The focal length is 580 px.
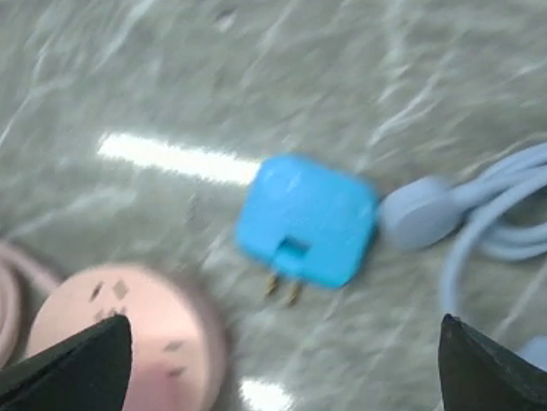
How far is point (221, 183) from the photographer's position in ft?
1.044

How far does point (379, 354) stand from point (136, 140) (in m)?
0.177

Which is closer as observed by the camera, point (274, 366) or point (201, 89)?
point (274, 366)

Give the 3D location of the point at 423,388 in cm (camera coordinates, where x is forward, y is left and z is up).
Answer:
(28.4, -7.6, -9.3)

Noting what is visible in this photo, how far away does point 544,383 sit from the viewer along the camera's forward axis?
0.094 meters

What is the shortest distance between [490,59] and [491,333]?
13.7 cm

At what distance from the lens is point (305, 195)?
0.951ft

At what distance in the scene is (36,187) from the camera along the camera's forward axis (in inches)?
13.54

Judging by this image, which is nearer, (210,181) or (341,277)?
(341,277)

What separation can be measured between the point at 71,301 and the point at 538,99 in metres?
0.257

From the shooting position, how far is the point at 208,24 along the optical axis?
32.8 cm

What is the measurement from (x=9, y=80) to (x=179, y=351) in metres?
0.193

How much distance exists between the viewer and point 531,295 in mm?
276

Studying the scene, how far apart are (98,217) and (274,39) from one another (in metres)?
0.139

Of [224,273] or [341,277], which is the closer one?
[341,277]

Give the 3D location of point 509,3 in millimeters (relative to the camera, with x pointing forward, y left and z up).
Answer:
(292, -118, 100)

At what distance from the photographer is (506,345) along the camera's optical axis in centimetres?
27.7

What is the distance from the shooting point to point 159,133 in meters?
0.329

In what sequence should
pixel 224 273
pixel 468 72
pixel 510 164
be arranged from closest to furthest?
pixel 510 164 → pixel 468 72 → pixel 224 273

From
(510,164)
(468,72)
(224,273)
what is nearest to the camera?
(510,164)

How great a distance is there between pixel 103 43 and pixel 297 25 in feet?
0.365

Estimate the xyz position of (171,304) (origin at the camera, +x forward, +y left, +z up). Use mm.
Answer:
(288, 50, -49)

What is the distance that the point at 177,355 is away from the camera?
0.284 meters
